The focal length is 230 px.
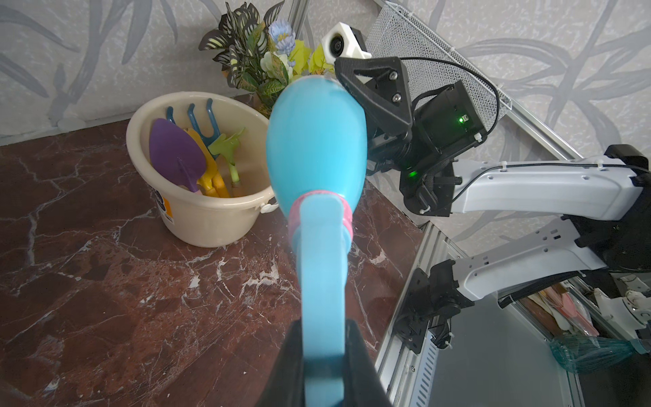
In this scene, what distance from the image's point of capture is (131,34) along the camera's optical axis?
446mm

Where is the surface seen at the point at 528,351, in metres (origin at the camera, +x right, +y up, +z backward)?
(0.587, -0.401, -0.651)

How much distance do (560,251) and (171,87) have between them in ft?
2.744

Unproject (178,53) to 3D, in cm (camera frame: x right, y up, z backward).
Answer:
(-34.1, 32.8, -53.5)

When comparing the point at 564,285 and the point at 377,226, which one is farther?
the point at 564,285

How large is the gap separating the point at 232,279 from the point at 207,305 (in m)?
0.055

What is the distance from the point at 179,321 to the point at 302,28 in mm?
812

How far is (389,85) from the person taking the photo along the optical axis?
0.209 m

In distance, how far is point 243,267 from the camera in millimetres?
437

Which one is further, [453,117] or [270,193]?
[270,193]

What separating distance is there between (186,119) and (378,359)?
541 millimetres

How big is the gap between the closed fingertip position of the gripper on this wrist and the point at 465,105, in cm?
26.2

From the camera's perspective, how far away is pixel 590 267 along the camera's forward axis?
314mm

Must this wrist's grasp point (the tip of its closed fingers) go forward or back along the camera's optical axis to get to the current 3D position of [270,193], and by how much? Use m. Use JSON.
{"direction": "forward", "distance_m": 0.230}

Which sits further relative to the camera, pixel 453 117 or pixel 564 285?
pixel 564 285

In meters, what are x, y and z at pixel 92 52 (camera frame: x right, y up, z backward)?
(-0.424, 0.257, -0.416)

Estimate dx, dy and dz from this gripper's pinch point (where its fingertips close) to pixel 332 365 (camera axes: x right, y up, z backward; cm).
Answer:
(0.2, 0.4, 2.6)

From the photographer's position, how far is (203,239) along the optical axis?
0.382 metres

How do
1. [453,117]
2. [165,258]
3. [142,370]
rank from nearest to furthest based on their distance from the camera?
[453,117]
[142,370]
[165,258]

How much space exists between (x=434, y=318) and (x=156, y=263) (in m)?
0.593

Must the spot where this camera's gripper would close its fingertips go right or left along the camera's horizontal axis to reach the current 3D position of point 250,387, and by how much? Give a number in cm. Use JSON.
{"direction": "left", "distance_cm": 11.2}

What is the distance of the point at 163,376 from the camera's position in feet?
1.017

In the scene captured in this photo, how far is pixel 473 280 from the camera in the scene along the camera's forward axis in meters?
0.420

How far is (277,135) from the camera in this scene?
0.137m

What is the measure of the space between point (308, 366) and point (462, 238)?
0.845 meters

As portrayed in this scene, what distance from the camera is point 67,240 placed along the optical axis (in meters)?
0.344

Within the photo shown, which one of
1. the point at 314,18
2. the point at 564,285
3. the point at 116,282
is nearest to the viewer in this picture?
the point at 116,282
